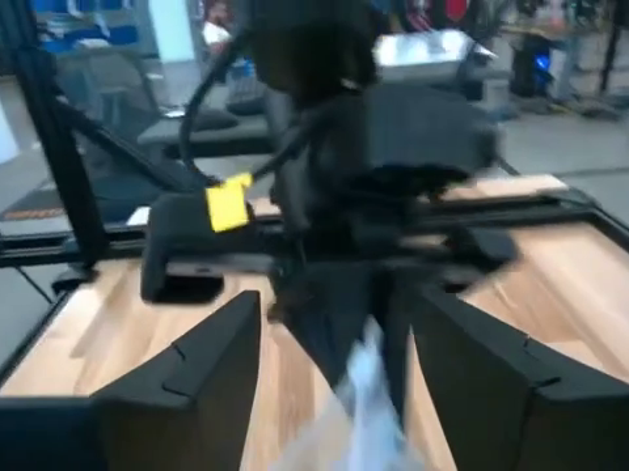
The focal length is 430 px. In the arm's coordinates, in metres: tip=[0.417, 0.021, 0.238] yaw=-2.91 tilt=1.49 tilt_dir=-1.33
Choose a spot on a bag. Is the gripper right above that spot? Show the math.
Bag: at (372, 444)
Where the gripper would land: below the image
Error right in the image ~ 0.011 m
Error up in the image ~ 0.022 m
Image right, in the arm's axes = (cos(yaw), sin(yaw)) = (cos(-2.91), sin(-2.91)) = (-0.973, -0.230)
Image up, in the arm's axes = (-sin(yaw), cos(yaw)) = (0.230, -0.973)
Move = error right * image right + error up * image up = 0.011 * (-0.973, -0.230) + 0.022 * (0.230, -0.973) = (-0.006, -0.024) m
Goal = tip + move = (0.417, 0.021) + (-0.006, -0.024) = (0.411, -0.003) m
Length of the move = sqrt((-0.006)**2 + (-0.024)**2) = 0.025 m
Lined up (within 0.02 m)? 0.025 >= 0.02, so no
